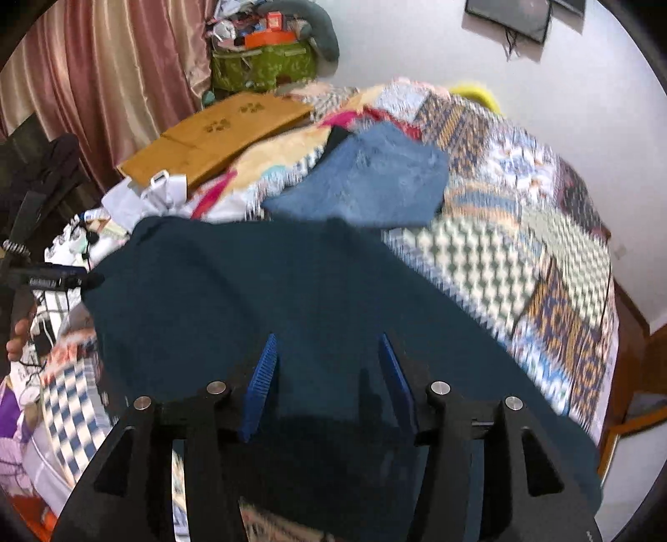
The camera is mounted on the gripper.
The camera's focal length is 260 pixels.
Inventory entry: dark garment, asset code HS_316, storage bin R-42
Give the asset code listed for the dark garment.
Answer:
HS_316
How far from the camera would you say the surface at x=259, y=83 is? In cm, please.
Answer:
112.5 centimeters
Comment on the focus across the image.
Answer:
The image is a little soft overall, but the main shapes and patterns are easy to make out.
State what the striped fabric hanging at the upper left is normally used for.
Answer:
Covering a window as a curtain
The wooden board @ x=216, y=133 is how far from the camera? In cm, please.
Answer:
55.7 centimeters
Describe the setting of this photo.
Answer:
It is a cluttered bedroom, with clothes and other items lying on a bed.
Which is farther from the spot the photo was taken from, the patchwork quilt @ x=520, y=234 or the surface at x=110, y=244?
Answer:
the surface at x=110, y=244
